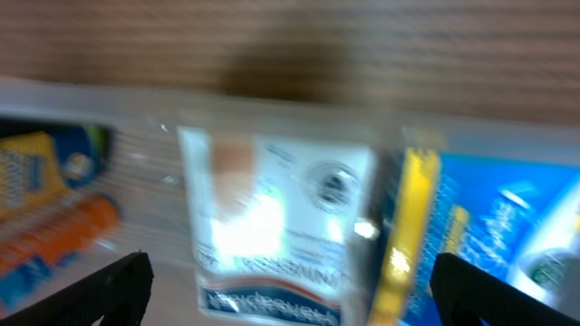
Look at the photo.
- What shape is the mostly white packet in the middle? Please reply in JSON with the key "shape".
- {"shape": "rectangular"}
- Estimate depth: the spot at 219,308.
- I'd say 145 mm.
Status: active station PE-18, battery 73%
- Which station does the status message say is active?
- Station PE-18
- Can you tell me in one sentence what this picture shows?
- A blurry close-up looks down on a pale container holding colourful packets, with a brown, wood-like surface behind it and dark gripper tips at the bottom corners.
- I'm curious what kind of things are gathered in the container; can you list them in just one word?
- Packets
